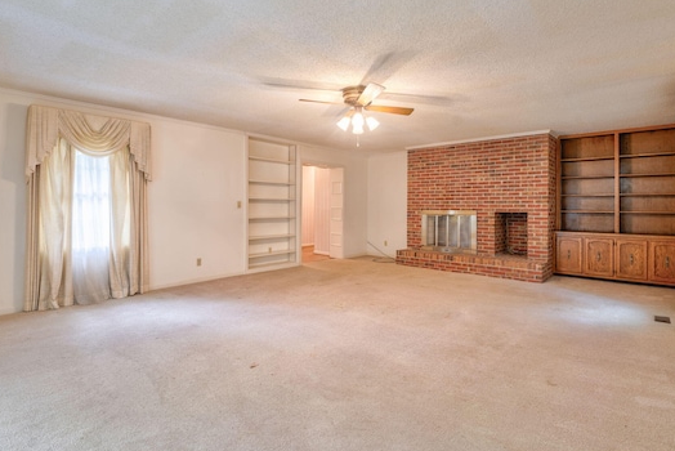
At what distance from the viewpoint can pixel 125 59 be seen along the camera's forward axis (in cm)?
302

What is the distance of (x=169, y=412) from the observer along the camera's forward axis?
208 centimetres

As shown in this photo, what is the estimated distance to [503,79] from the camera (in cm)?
331

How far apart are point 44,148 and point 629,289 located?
7.23 metres

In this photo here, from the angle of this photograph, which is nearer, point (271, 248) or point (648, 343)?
point (648, 343)

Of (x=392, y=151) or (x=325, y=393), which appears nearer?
(x=325, y=393)

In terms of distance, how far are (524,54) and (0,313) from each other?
5427mm

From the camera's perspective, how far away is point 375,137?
6.16 m

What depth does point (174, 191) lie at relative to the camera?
17.0 feet

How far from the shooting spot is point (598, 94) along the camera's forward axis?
3721mm

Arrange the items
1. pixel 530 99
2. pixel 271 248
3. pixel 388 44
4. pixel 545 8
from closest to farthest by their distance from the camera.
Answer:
1. pixel 545 8
2. pixel 388 44
3. pixel 530 99
4. pixel 271 248

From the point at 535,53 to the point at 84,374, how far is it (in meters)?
3.91

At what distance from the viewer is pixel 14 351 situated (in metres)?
2.96

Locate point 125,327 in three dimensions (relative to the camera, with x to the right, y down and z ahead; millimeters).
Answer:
(-1924, 931, 3495)

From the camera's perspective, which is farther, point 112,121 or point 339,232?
point 339,232

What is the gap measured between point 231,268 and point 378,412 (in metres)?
4.31

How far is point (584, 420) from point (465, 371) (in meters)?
0.72

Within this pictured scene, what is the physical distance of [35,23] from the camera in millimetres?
2448

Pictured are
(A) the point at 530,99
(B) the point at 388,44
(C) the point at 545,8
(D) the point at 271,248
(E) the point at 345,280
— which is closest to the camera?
(C) the point at 545,8

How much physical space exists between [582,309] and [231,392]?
12.0ft

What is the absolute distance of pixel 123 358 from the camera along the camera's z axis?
2800mm

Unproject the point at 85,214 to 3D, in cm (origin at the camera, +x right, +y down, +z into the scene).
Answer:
(-290, -13, 442)

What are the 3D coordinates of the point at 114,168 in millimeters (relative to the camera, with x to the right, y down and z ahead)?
(-2675, -691, 4579)
